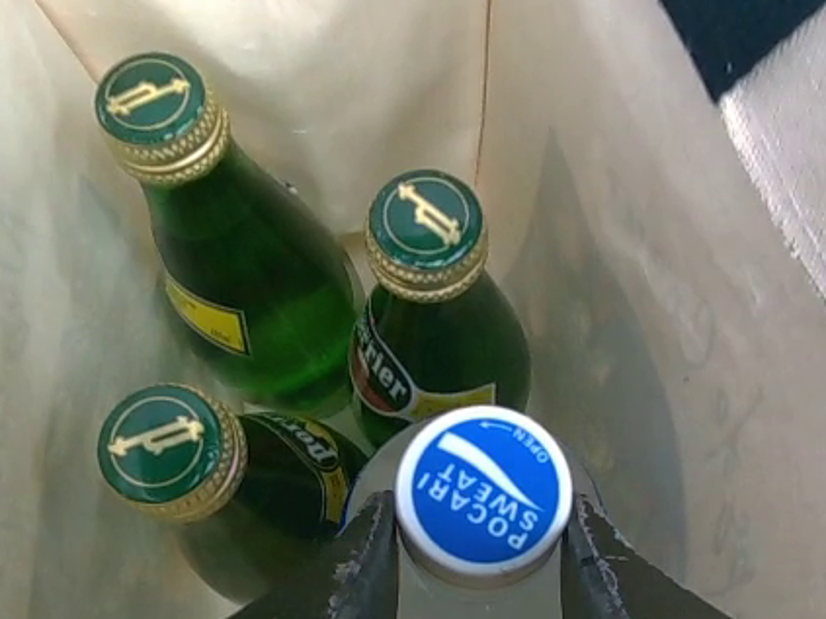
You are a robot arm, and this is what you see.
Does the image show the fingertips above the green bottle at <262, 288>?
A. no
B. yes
A.
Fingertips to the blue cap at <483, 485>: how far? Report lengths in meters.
0.022 meters
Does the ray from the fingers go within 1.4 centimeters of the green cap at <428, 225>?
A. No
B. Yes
A.
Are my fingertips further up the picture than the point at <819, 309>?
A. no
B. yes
A.
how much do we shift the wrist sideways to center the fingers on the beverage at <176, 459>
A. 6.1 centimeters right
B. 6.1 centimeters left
B.
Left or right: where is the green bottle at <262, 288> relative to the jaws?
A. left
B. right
A.
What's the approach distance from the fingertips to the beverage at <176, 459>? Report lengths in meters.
0.009 meters
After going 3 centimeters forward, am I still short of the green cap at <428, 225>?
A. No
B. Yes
B.
